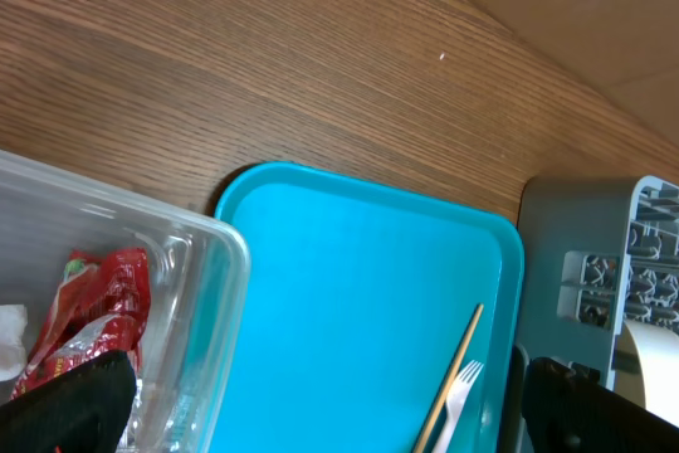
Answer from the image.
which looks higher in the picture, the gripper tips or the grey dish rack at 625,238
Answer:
The grey dish rack at 625,238.
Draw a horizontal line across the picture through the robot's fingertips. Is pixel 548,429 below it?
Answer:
Yes.
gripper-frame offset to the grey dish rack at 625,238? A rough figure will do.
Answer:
24 centimetres right; 8 centimetres down; 22 centimetres forward.
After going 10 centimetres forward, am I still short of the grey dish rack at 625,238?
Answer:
Yes.
